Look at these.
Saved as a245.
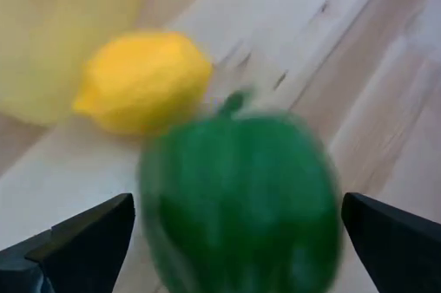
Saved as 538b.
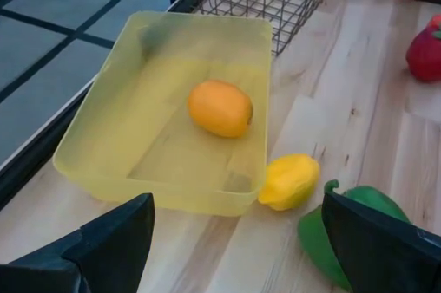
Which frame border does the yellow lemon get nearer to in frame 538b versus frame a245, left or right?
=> right
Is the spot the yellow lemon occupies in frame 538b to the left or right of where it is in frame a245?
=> right
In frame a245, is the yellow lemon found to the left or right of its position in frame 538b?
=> left
